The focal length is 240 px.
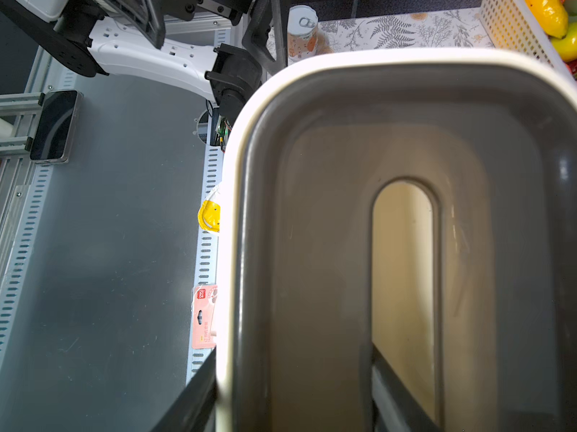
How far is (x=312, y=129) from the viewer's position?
0.256 feet

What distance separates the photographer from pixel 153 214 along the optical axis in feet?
1.580

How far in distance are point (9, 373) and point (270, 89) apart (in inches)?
25.98

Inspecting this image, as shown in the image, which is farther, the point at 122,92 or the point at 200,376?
the point at 122,92

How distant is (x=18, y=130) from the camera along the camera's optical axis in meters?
0.552

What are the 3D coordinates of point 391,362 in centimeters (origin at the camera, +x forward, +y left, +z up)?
(9.6, -4.2, -5.5)

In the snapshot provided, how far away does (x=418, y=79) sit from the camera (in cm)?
7.2

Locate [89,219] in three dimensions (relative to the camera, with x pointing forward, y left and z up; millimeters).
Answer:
(490, 397, -6)

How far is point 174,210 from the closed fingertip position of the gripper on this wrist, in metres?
0.451

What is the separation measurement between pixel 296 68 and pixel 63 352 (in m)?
0.592

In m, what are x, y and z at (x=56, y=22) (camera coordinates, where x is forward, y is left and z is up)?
(0.343, 0.321, 0.250)

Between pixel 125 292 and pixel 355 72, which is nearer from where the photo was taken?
pixel 355 72

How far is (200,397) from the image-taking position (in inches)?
2.71

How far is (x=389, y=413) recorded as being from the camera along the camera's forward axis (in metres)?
0.069

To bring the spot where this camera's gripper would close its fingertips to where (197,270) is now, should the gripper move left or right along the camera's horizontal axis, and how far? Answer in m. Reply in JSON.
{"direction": "left", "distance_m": 0.167}

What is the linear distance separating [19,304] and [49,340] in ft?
0.316

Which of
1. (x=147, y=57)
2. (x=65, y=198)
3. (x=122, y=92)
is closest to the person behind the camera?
(x=147, y=57)

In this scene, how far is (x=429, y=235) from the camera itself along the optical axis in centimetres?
9.3

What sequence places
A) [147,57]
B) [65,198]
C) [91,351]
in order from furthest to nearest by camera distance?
[65,198] > [91,351] > [147,57]

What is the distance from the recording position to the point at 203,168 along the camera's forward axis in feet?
1.636

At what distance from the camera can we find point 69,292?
0.454 meters

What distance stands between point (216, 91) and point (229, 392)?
0.403 m

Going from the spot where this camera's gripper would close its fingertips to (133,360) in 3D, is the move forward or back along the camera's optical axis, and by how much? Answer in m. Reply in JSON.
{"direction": "forward", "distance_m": 0.318}

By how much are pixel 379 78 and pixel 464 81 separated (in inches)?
1.01

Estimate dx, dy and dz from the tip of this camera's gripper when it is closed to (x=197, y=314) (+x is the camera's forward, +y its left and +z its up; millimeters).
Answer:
(325, 160, -108)

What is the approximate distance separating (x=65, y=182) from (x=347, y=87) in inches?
25.97

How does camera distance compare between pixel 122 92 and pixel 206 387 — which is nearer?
pixel 206 387
